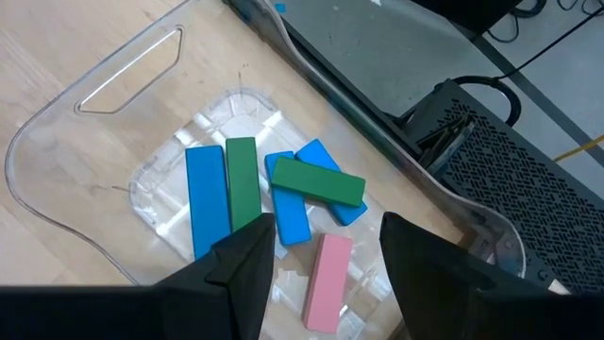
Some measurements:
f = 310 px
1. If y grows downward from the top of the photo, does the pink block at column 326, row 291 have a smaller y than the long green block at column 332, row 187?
no
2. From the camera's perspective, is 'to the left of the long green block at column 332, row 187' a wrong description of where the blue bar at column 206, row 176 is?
no
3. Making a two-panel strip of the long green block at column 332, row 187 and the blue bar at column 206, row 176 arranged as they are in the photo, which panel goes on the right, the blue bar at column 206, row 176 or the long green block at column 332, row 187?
the long green block
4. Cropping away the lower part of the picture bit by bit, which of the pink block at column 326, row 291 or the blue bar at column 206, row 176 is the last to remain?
the blue bar
